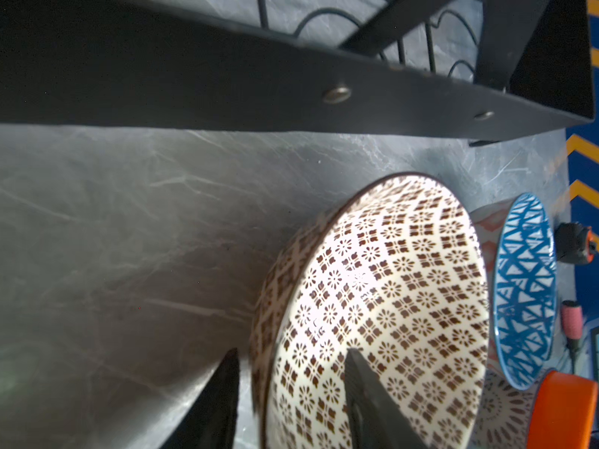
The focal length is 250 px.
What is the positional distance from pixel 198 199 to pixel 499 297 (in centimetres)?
24.9

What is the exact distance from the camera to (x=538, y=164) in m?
0.371

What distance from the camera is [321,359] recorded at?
0.129 metres

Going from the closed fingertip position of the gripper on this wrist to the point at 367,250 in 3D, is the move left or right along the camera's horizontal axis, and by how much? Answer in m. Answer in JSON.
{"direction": "right", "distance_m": 0.038}

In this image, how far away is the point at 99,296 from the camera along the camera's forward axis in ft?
0.287

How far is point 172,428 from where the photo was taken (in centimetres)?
10.1

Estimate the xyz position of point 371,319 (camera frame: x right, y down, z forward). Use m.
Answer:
(0.040, 0.049, 0.142)

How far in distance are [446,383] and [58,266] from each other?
0.554 ft

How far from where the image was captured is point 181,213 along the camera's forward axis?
0.336 feet

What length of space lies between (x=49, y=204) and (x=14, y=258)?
0.059ft

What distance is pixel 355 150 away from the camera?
0.521ft

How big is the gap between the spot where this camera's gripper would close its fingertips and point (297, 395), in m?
0.028

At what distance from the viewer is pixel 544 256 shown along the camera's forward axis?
202mm

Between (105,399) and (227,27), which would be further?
(105,399)

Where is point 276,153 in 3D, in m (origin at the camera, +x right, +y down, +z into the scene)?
(-0.012, -0.034, 0.127)

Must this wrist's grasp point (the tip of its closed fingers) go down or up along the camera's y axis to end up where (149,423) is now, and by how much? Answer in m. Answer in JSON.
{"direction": "down", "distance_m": 0.022}

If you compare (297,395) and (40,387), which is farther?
(297,395)

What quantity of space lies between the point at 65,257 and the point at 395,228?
131mm

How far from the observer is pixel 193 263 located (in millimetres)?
105

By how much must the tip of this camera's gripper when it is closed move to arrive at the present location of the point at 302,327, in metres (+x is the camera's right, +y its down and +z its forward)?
(0.004, -0.003, 0.029)

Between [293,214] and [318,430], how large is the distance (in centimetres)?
9.2

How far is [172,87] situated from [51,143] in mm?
57

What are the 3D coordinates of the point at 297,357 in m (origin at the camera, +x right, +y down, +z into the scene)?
(-0.001, 0.059, 0.120)

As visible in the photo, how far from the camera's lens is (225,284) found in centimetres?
11.3

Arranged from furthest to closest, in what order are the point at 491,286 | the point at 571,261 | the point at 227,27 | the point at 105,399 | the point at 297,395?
the point at 571,261, the point at 491,286, the point at 297,395, the point at 105,399, the point at 227,27

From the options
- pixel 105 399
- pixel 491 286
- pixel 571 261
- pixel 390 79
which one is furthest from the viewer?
pixel 571 261
